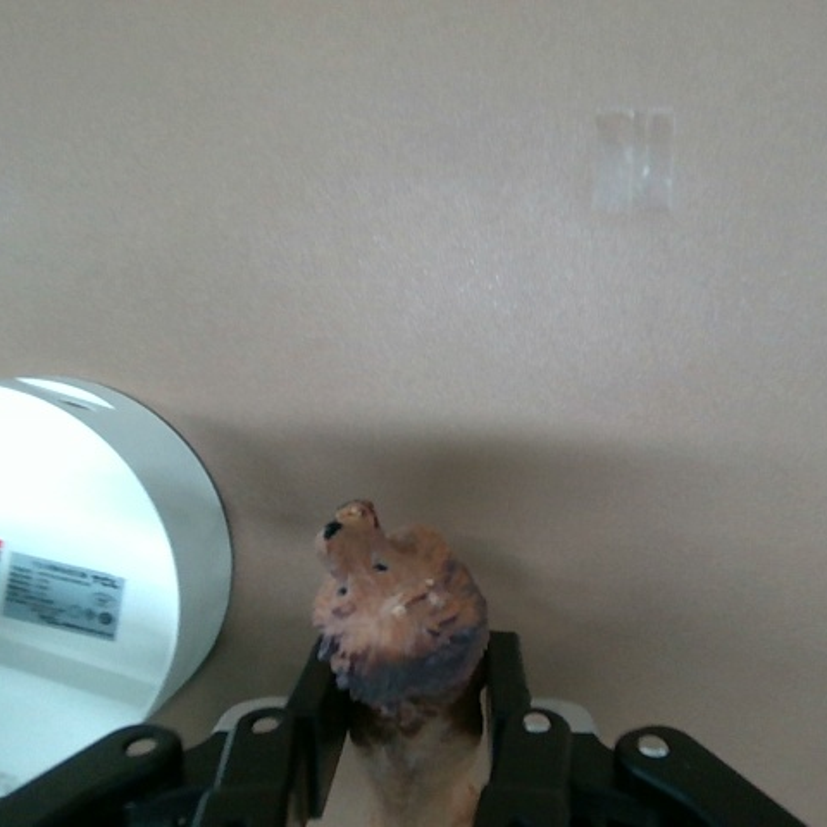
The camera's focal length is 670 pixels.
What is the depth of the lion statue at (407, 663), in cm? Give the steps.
Real size ≈ 2.9 cm
Endpoints: (326, 663), (481, 663)
Size in the image = 481 - 326 = 155 px
Depth = focal length × real size / size in the image = 670 × 2.9 / 155 = 12.5 cm
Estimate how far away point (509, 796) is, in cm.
9.1
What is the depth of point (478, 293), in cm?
20.3
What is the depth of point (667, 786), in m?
0.099
